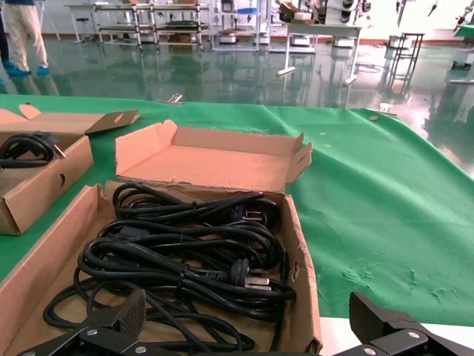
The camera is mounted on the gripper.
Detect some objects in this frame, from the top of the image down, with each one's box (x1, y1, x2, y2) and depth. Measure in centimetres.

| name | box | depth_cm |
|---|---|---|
| metal shelf cart | [210, 0, 261, 51] | 387.1 |
| metal shelf cart | [93, 4, 158, 50] | 383.1 |
| metal shelf cart | [153, 4, 210, 50] | 379.7 |
| brown cardboard box | [169, 34, 191, 43] | 403.3 |
| green-topped workbench | [0, 95, 474, 326] | 37.5 |
| brown cardboard box | [0, 105, 138, 234] | 33.7 |
| brown cardboard box | [0, 121, 321, 356] | 44.9 |
| black power cable | [0, 131, 64, 168] | 36.4 |
| black power cable | [44, 184, 296, 353] | 29.1 |

